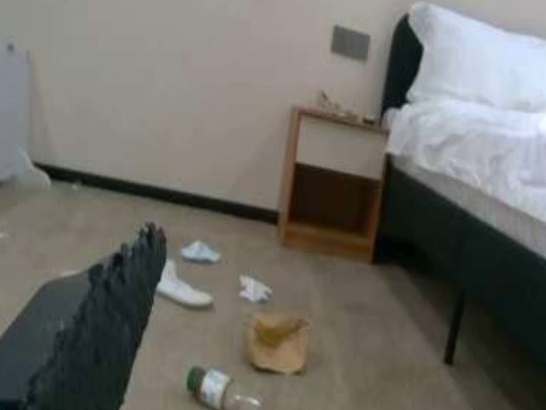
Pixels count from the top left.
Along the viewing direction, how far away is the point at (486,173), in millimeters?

Roughly 1146 mm from the viewpoint.

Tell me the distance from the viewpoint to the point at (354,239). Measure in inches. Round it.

The camera is 80 in from the point at (354,239).

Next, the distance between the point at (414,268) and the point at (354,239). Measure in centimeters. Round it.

The distance is about 28 cm.

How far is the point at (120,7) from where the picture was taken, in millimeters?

Estimated at 2142 mm.

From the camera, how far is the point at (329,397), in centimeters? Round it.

Estimated at 107 cm.

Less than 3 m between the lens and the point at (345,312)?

Yes

